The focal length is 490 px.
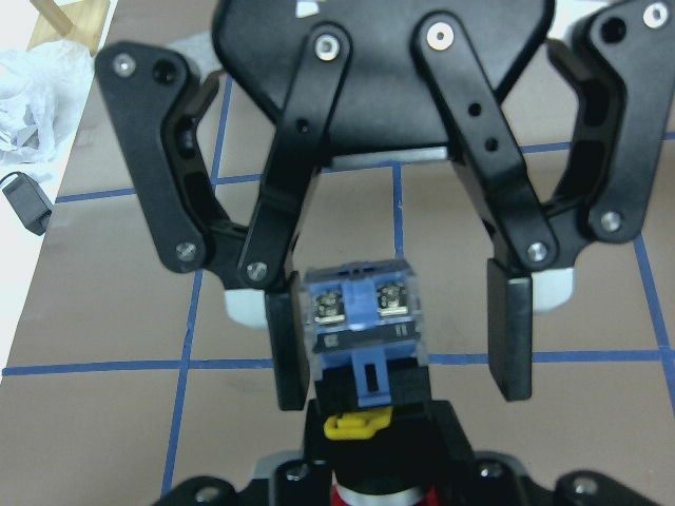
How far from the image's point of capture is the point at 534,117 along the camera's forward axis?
1.765 ft

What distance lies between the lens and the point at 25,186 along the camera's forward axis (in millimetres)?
685

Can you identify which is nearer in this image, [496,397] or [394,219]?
[496,397]

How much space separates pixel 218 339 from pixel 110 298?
150 millimetres

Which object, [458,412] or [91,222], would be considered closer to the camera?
[458,412]

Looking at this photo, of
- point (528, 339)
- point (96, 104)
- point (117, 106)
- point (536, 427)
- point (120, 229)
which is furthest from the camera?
point (96, 104)

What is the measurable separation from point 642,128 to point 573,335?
1.267 ft

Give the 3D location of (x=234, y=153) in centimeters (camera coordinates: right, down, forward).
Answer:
(-13.7, -12.5, 61.1)

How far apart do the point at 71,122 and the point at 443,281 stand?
597 millimetres

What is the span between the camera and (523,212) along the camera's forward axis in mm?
120

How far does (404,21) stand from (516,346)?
8.7 centimetres

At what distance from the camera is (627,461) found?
0.415 m

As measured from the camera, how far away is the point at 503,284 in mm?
131

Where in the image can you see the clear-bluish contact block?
(361, 317)

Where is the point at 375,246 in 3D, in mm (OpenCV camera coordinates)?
(32, -9, 519)

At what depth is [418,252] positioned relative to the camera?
50.9cm

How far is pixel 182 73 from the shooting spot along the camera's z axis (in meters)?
0.111

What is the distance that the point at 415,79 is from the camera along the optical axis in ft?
0.359
